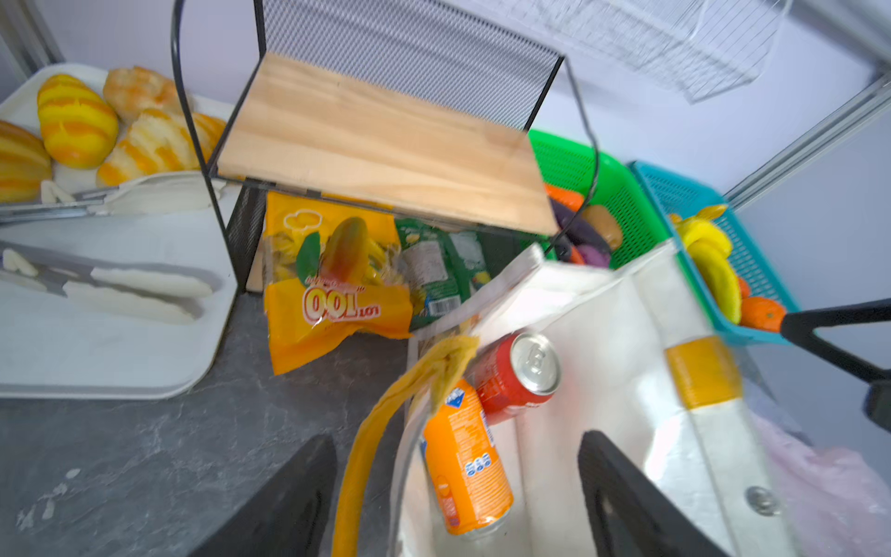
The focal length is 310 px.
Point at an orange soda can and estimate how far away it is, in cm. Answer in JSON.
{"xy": [465, 469], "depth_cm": 26.5}
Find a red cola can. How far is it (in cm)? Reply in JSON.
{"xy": [515, 374], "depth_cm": 27.3}
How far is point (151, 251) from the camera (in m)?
0.32
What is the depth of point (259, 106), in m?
0.25
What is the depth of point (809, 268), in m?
0.60
